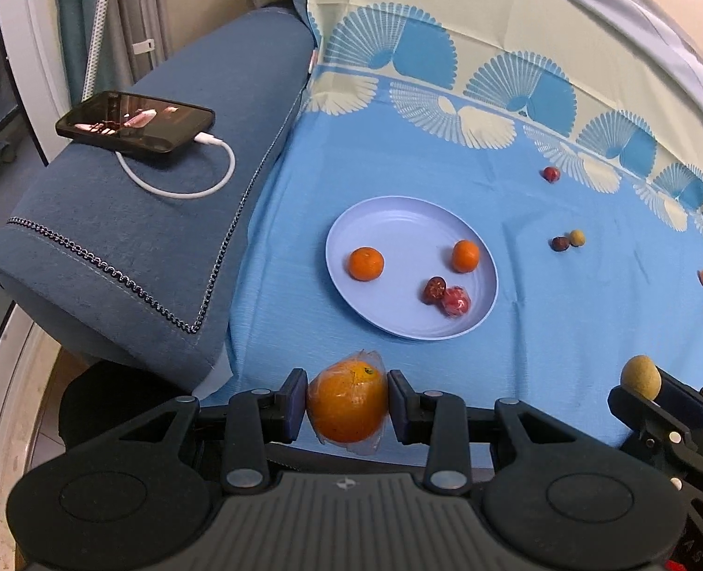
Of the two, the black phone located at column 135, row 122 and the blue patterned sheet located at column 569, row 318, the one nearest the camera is the black phone.
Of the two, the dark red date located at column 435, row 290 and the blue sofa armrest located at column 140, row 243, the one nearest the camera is the blue sofa armrest.
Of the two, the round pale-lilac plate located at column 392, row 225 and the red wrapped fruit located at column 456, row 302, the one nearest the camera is the red wrapped fruit.
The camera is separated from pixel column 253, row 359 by 30.6 cm.
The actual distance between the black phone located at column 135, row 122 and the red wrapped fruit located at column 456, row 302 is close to 35.1 cm.
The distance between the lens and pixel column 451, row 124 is 59.7 cm.
